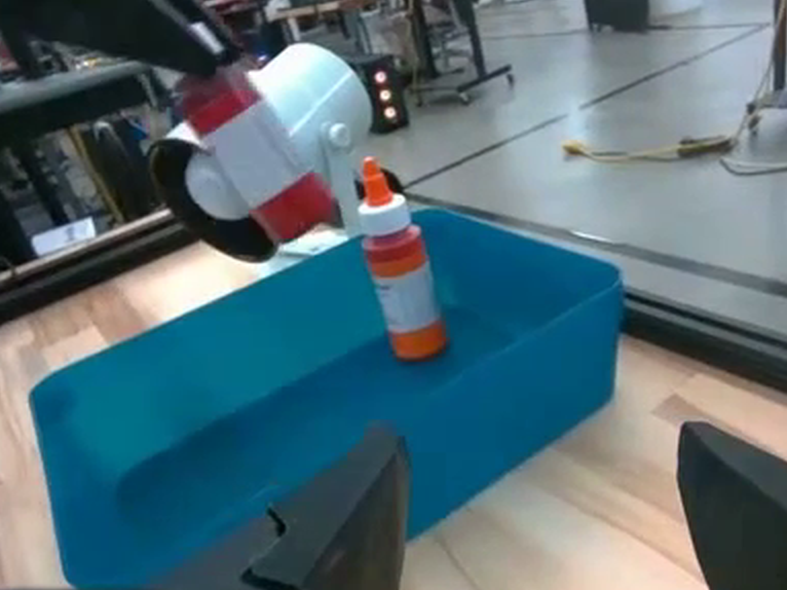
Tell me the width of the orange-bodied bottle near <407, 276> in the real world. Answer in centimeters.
3.5 cm.

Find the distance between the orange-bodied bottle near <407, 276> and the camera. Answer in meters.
0.380 m.

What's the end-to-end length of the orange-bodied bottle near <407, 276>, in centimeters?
12.2 cm.

